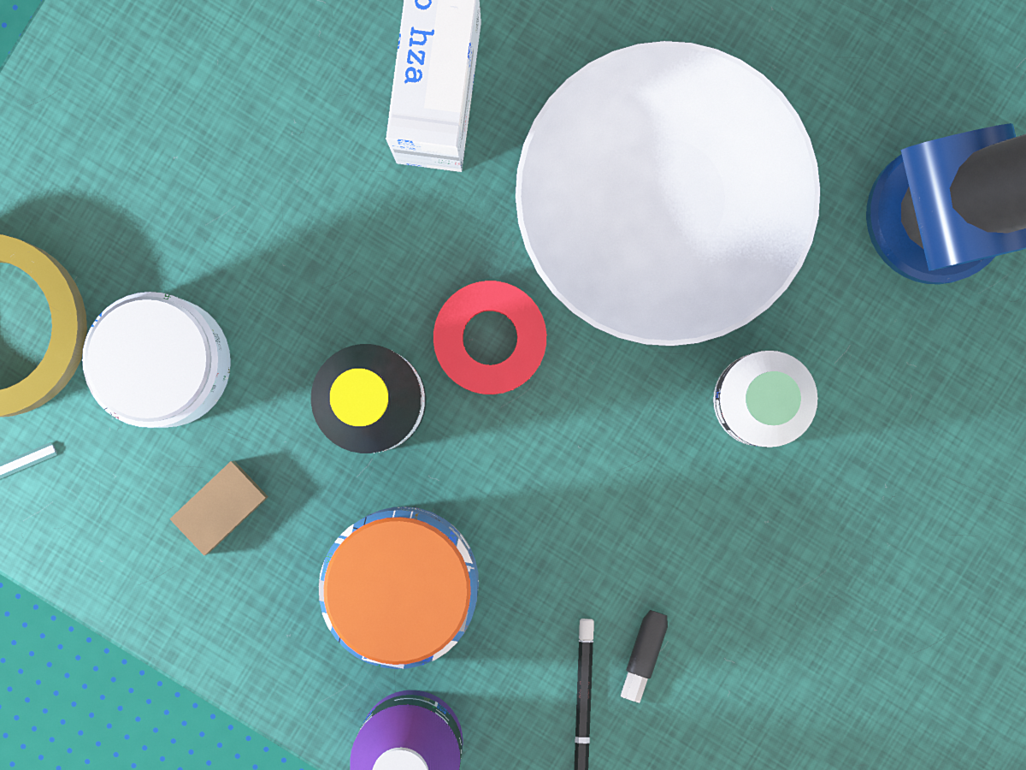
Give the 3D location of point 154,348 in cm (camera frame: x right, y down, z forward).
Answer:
(-19.8, -2.0, 204.7)

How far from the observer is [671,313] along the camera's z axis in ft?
7.025

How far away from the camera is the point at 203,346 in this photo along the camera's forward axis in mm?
2047

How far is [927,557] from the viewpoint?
85.17 inches

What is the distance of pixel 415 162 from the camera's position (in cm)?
213.2

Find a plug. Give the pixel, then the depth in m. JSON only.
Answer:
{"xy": [645, 654], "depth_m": 2.149}

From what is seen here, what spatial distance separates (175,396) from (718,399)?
30.9cm

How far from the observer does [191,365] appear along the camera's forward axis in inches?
80.58

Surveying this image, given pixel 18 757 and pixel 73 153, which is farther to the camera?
pixel 18 757

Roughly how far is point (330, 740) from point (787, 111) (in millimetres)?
451

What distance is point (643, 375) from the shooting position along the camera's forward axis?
2164 millimetres

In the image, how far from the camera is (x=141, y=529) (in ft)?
7.098

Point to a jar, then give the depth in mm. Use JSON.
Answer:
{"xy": [398, 588], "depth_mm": 2041}

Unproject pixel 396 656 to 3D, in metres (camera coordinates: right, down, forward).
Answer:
(-0.064, 0.149, 2.040)

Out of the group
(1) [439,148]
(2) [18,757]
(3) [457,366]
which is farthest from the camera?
(2) [18,757]

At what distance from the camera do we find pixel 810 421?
208.1 centimetres

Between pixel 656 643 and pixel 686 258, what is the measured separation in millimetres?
224

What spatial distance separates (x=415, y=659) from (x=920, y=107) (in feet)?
1.462
